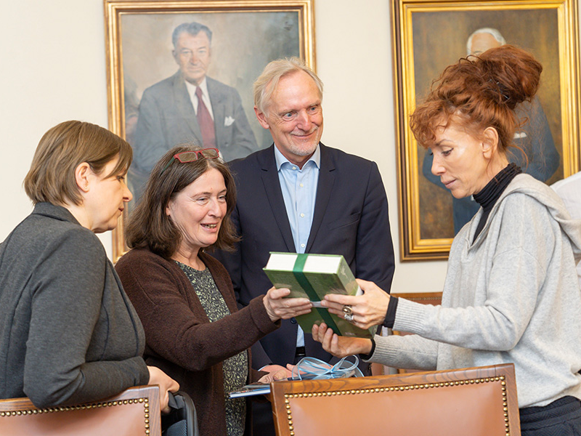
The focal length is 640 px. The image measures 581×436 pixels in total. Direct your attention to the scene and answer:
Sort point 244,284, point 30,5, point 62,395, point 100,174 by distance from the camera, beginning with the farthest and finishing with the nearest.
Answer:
point 30,5
point 244,284
point 100,174
point 62,395

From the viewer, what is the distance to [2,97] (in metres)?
3.98

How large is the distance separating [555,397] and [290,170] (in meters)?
1.66

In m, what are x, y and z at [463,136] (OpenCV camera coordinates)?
(0.51, -0.24, 1.88)

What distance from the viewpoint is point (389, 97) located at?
4158 mm

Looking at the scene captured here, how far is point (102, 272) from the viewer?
152 centimetres

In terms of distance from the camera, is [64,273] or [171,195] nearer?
[64,273]

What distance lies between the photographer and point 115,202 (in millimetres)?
1764

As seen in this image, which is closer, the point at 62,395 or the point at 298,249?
the point at 62,395

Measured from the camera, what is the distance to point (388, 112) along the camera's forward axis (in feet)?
13.7

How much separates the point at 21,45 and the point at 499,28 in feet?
9.98

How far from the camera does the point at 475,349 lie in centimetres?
175

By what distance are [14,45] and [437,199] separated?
2.84m

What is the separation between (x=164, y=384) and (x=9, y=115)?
2.82 m

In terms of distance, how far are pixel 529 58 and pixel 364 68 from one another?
232cm

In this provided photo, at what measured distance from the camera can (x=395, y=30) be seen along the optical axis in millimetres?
4096

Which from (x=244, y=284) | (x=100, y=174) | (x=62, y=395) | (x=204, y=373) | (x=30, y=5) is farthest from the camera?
(x=30, y=5)

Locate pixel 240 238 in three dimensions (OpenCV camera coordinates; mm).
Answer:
(-206, 85, 2615)

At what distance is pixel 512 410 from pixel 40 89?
342 centimetres

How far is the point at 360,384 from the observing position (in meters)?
1.69

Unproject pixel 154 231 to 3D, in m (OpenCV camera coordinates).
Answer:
(-0.46, 0.05, 2.17)

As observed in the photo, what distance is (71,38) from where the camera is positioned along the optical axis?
4.00 metres

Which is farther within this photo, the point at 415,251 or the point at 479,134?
the point at 415,251
